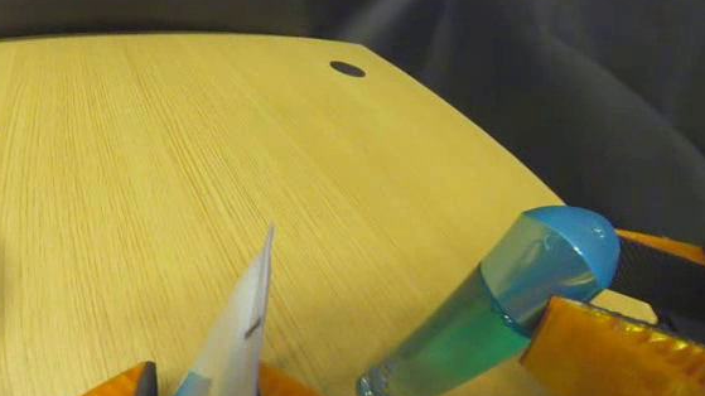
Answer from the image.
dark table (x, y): Not visible
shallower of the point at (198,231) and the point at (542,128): point at (198,231)
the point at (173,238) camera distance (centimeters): 21.2
